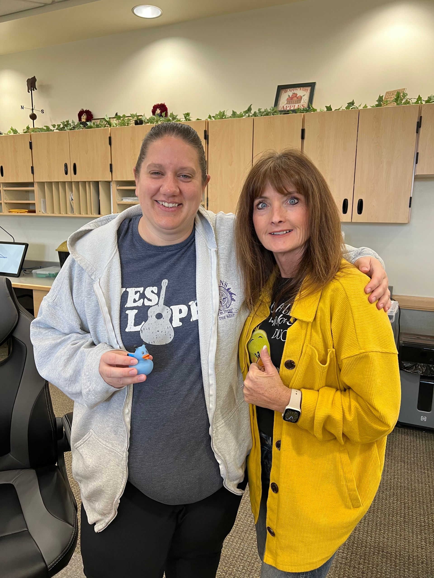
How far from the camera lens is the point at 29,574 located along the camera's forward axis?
1.13m

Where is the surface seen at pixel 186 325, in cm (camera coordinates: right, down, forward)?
(-8, 10, 109)

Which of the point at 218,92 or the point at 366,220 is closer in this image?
the point at 366,220

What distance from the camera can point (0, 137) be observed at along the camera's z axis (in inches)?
163

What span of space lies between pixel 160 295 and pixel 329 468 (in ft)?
2.11

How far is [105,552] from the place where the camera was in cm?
107

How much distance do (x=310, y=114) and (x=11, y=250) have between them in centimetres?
332

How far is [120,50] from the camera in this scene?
3.95m

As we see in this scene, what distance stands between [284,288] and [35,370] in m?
1.01

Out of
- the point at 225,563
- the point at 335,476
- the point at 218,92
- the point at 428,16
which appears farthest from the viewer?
the point at 218,92

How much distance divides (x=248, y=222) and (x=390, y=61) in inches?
109

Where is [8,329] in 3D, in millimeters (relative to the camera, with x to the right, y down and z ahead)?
(-790, 155, 1509)

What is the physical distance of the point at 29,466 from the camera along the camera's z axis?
1.50m

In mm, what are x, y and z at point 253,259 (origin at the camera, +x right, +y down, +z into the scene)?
(110, -88, 1197)

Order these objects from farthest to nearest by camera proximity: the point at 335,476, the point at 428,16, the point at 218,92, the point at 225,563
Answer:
1. the point at 218,92
2. the point at 428,16
3. the point at 225,563
4. the point at 335,476

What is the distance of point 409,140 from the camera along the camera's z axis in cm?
281

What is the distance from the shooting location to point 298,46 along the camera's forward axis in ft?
10.9

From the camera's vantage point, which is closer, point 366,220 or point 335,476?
point 335,476

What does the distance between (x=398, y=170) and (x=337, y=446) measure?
244 centimetres

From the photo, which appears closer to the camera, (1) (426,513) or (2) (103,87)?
(1) (426,513)

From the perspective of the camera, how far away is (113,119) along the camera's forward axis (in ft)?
13.1

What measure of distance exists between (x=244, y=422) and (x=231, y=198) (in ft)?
7.95

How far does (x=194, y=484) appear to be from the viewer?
1.09 m
